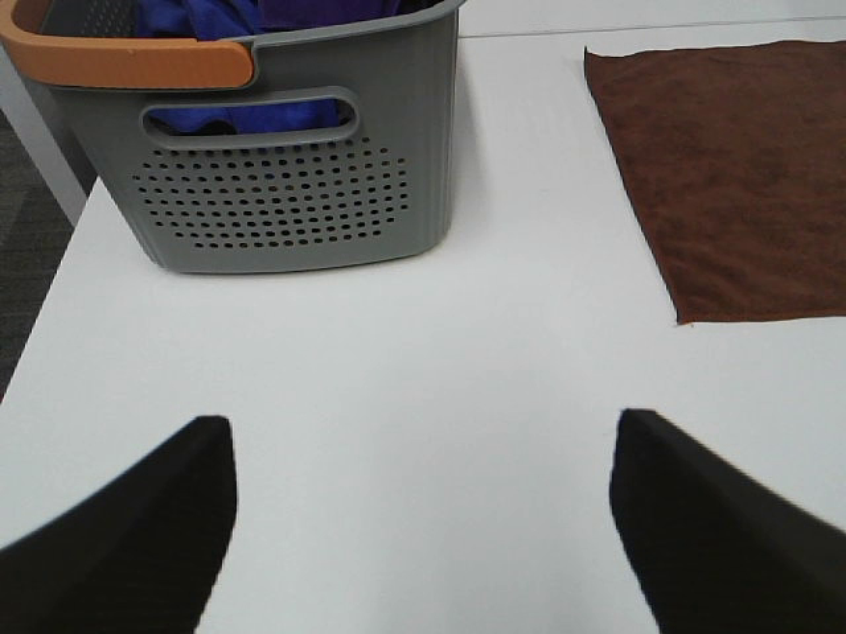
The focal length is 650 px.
Prompt: Move the end effector until it points at the orange handle seen at <134, 60> — how far in each direction, sideways and vertical (metres)? Tell me briefly.
Response: Translate 0.14 m to the left and 0.06 m up.

Prompt: In this picture, how far from the camera is the orange handle seen at <134, 60> (metres)? Tell me briefly.
Response: 0.33 m from the camera.

